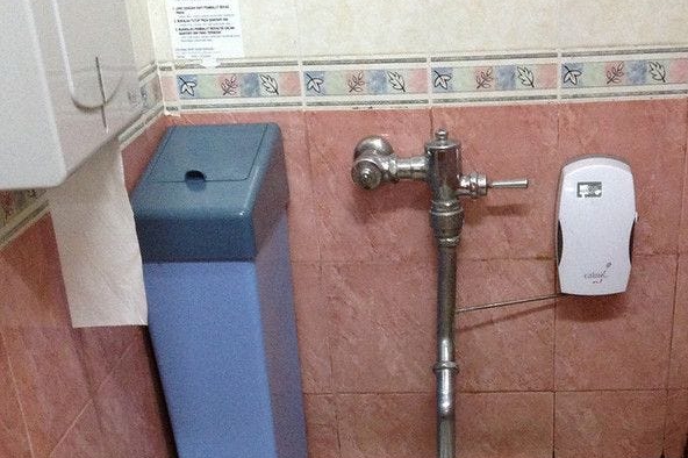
range the blue plastic trash bin near (226, 323) to the trash bin lid near (210, 193) = 0.18m
measured distance the surface at (615, 105) to the metal flush pipe near (449, 241) = 0.31m
farther item, the metal flush pipe vs the hanging paper towel = The metal flush pipe
farthest of the surface at (671, 442) and the trash bin lid = The surface at (671, 442)
